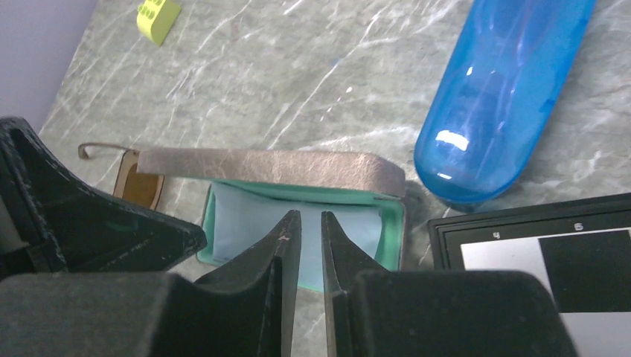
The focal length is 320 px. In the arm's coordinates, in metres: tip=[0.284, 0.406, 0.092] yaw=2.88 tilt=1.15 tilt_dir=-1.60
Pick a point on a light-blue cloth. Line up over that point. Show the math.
Light-blue cloth: pixel (248, 213)
Going straight down, the gripper lands at: (362, 227)
Offset right in the picture ~ -0.091 m
Offset up in the picture ~ 0.013 m
Picture right, in the arm's axes = (cos(yaw), sin(yaw)) = (cos(2.88), sin(2.88)) = (-0.966, 0.259)
Picture up, in the arm's axes = (-sin(yaw), cos(yaw)) = (-0.259, -0.966)
Move = offset right * picture right + offset up * picture up = -0.091 * (-0.966, 0.259) + 0.013 * (-0.259, -0.966) = (0.085, -0.036) m
Goal = tip + move = (0.284, 0.406) + (0.085, -0.036) = (0.369, 0.370) m
Length of the move = sqrt(0.085**2 + (-0.036)**2) = 0.092 m
Lined up to begin with (within 0.02 m)? 0.092 >= 0.02, so no
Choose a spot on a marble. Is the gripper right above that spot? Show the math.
Marble: pixel (296, 74)
Going straight down, the gripper lands at: (362, 227)
Offset right in the picture ~ -0.055 m
Offset up in the picture ~ 0.126 m
Picture right, in the arm's axes = (cos(yaw), sin(yaw)) = (cos(2.88), sin(2.88)) = (-0.966, 0.259)
Picture up, in the arm's axes = (-sin(yaw), cos(yaw)) = (-0.259, -0.966)
Move = offset right * picture right + offset up * picture up = -0.055 * (-0.966, 0.259) + 0.126 * (-0.259, -0.966) = (0.020, -0.136) m
Goal = tip + move = (0.284, 0.406) + (0.020, -0.136) = (0.304, 0.270) m
Length of the move = sqrt(0.020**2 + (-0.136)**2) = 0.137 m
Lined up (within 0.02 m)? 0.137 >= 0.02, so no
